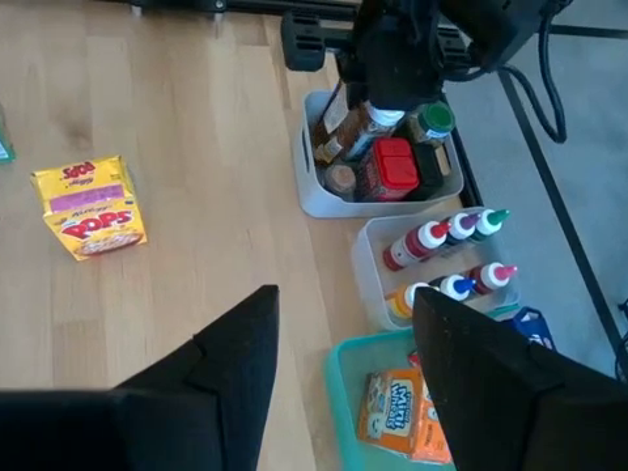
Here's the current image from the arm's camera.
If air were blown at the yellow box at 84,189 from the outside inward toward the photo's middle, which way would the yellow box at 84,189 be pushed, right or left?
Right.

If the right half of the photo were blacked out, could you still see the yellow box at 84,189?
Yes.

